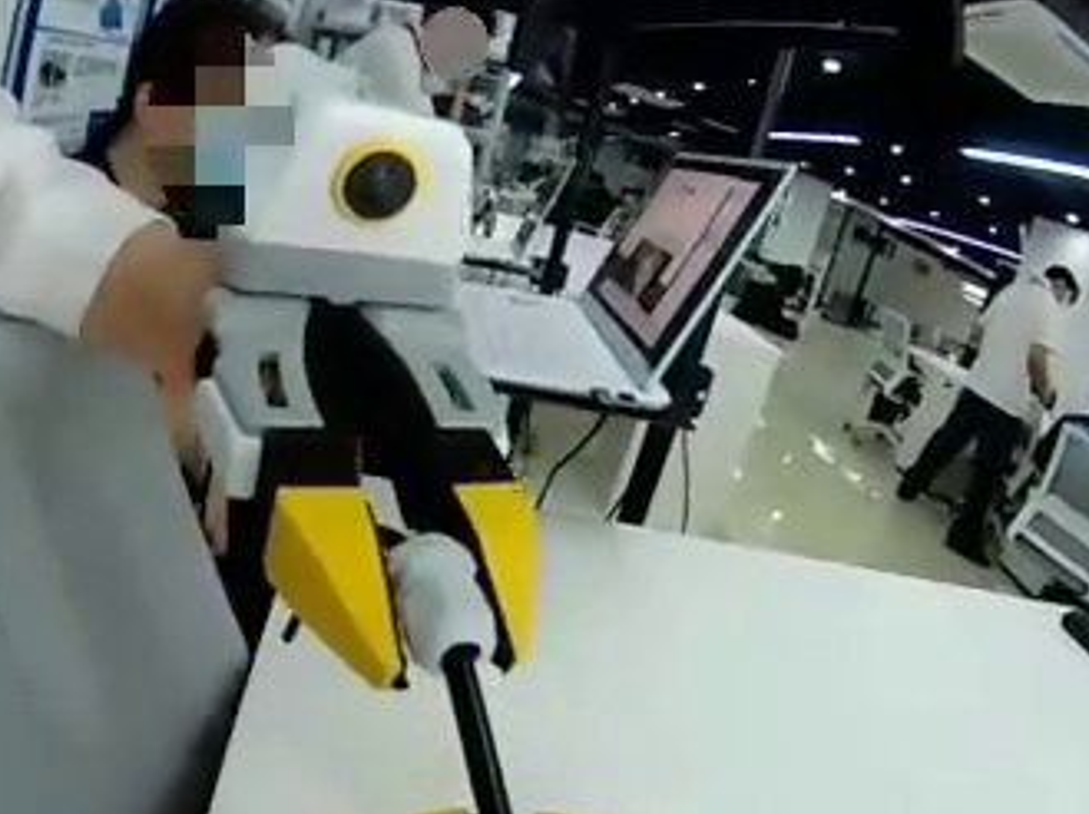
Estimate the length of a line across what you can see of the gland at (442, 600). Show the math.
True size: about 1.9 cm
Edge pixels: (395, 612), (485, 591)
Apparent size = sqrt((485 - 395)^2 + (612 - 591)^2) = 92 px
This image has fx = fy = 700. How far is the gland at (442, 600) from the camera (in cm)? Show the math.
Distance from the camera = focal length * true size / apparent size = 700 * 1.9 / 92 = 14.5 cm
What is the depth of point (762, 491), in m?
3.040
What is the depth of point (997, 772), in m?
0.475
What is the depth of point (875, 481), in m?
3.626
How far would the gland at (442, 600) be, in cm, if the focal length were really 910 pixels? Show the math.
Distance from the camera = focal length * true size / apparent size = 910 * 1.9 / 92 = 18.8 cm
